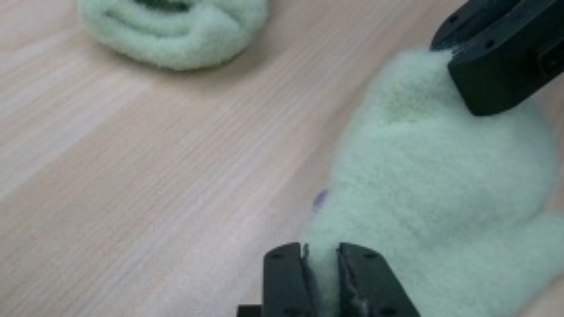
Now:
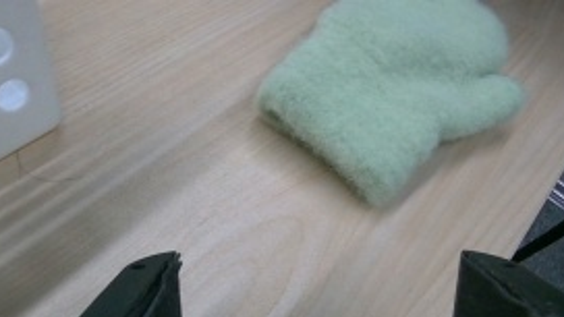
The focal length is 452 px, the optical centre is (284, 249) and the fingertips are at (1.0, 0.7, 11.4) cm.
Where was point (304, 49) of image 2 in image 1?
[321, 226]
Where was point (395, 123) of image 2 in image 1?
out of view
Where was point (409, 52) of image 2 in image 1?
[455, 218]
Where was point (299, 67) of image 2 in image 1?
[321, 257]
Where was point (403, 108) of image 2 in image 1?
[447, 301]
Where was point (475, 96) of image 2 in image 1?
[527, 253]
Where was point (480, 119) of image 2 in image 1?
[534, 287]
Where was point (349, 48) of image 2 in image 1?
[380, 219]
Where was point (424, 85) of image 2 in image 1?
[468, 254]
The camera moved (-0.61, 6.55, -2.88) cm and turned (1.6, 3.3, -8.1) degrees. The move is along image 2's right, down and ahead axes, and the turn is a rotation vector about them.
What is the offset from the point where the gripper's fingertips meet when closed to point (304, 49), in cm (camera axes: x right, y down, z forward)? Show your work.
In image 1: (321, 226)
Lens distortion: small
Corrected for the turn = (321, 226) rotated by (-1.6, -3.3, 8.1) degrees = (297, 242)
Parallax in y = 242 − 49 = 193 px
Pixels from centre = 242 − 249 = -7 px
Depth = (focal length × move down − pixels from centre × move ahead) / parallax = (452 × 6.55 − (-7) × (-2.88)) / 193 = (2960.6 − 20.16) / 193 = 2940.44 / 193 = 15.2 cm
Right of the camera = (x − centre x) × depth / focal length = (304 − 284) × 15.2 / 452 = 0.7 cm
Down from the camera = (y − centre y) × depth / focal length = (49 − 249) × 15.2 / 452 = -6.7 cm
From the fingertips = (right, down, depth) − fingertips = (0.7, -6.7, 15.2) − (1.0, 0.7, 11.4) = (-0.3, -7.4, 3.8) cm
Would closing now pinch that exact spot? no
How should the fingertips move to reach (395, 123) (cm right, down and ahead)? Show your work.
In image 1: out of view, so can't triangulate
Depth by eye ≈ 15.0 cm
Right of the camera = (x − centre x) × depth / focal length = (395 − 284) × 15.0 / 452 = 3.7 cm
Down from the camera = (y − centre y) × depth / focal length = (123 − 249) × 15.0 / 452 = -4.2 cm
From the fingertips = (right, down, depth) − fingertips = (3.7, -4.2, 15.0) − (1.0, 0.7, 11.4) = (2.7, -4.9, 3.6) cm
Would closing now pinch that exact spot? no
